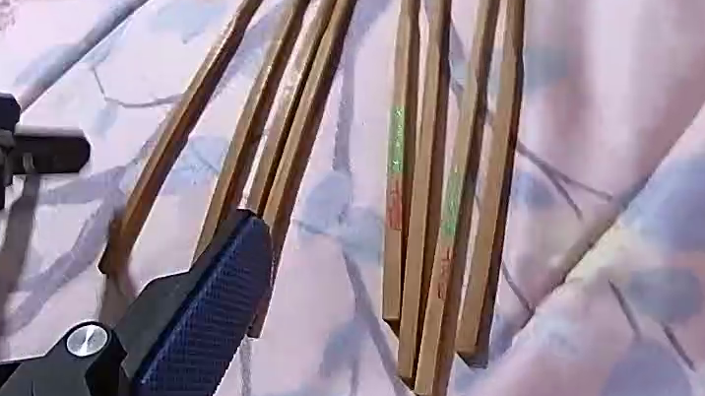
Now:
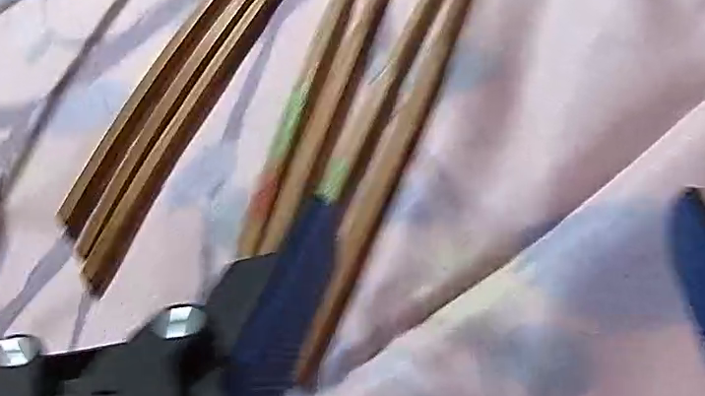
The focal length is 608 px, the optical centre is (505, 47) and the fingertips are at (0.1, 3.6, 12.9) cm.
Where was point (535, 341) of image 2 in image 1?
[655, 278]
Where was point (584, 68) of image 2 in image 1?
[636, 49]
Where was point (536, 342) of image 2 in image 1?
[656, 278]
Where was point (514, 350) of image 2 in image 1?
[640, 288]
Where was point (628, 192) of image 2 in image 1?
[696, 148]
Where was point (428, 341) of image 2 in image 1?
[571, 297]
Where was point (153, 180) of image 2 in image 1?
[279, 220]
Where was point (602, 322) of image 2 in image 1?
[704, 251]
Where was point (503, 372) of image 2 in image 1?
[637, 307]
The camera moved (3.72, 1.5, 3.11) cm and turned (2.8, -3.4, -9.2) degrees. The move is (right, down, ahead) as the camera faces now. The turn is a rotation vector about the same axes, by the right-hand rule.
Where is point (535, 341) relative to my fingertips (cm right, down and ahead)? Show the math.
Same point in image 1: (655, 278)
Lens distortion: too large to triangulate
Depth ~ 14.0 cm
Right of the camera ~ 0.7 cm
Down from the camera ~ 7.4 cm
From the fingertips = (right, down, depth) - fingertips = (0.7, 7.4, 14.0) - (0.1, 3.6, 12.9) = (0.6, 3.8, 1.1) cm
Between the fingers? no
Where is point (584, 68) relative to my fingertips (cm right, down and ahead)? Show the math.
Same point in image 1: (636, 49)
Lens distortion: small
Corrected for the turn = (636, 49) rotated by (-2.8, 3.4, 9.2) degrees = (670, 103)
Disparity in x = 670 - 584 = 86 px
Pixels from centre = 670 - 505 = 165 px
Depth = (focal length * move right - pixels from centre * move ahead) / disparity = (608 * 3.72 - 165 * 3.11) / 86 = (2261.76 - 513.15) / 86 = 1748.61 / 86 = 20.3 cm
Right of the camera = (x - centre x) * depth / focal length = (584 - 505) * 20.3 / 608 = 2.6 cm
Down from the camera = (y - centre y) * depth / focal length = (68 - 47) * 20.3 / 608 = 0.7 cm
From the fingertips = (right, down, depth) - fingertips = (2.6, 0.7, 20.3) - (0.1, 3.6, 12.9) = (2.5, -2.9, 7.4) cm
Between the fingers? no
